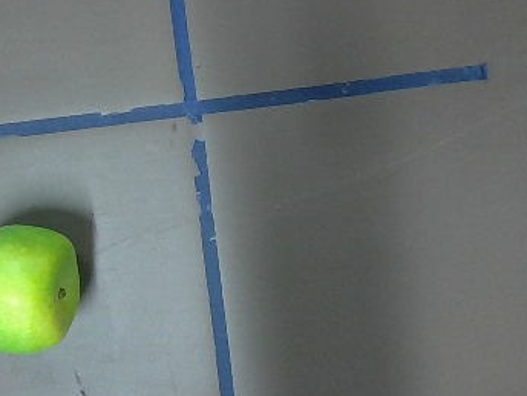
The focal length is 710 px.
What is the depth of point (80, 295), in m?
0.503
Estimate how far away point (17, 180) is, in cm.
49.5
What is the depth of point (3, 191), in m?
0.497
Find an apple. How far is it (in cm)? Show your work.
Position in the image: (16, 286)
Opposite edges: (16, 226), (16, 352)
Apparent size = 352 − 226 = 126 px
True size ≈ 7.8 cm
Distance = focal length × true size / apparent size = 710 × 7.8 / 126 = 44.0 cm
